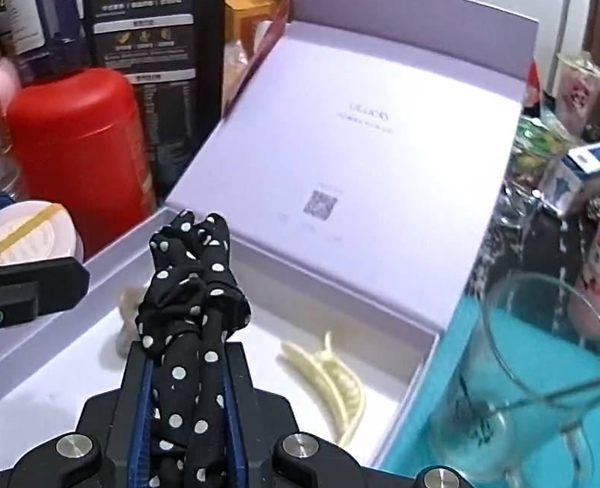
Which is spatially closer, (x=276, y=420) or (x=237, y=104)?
(x=276, y=420)

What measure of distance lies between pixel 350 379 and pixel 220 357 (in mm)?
196

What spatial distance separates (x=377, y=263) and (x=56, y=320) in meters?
0.215

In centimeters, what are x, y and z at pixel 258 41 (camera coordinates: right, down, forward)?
(-4.2, -24.4, 52.3)

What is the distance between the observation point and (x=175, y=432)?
0.090m

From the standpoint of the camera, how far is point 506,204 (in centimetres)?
48.9

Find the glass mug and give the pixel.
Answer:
(521,397)

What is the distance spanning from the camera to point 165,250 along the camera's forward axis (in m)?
0.125

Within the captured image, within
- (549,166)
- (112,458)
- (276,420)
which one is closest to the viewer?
(112,458)

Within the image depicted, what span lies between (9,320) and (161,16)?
318 millimetres

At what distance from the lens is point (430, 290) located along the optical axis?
0.928ft

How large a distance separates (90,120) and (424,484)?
29.4 centimetres

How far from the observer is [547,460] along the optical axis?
0.873ft

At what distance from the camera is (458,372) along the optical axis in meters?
0.241

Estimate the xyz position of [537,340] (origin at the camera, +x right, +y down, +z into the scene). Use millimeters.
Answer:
(148, 57, 254)

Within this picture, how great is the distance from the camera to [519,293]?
24.5 centimetres

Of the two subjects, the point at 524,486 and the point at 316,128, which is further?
the point at 316,128

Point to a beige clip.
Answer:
(133, 314)

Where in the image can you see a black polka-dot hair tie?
(189,321)

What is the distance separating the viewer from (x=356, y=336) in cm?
30.8
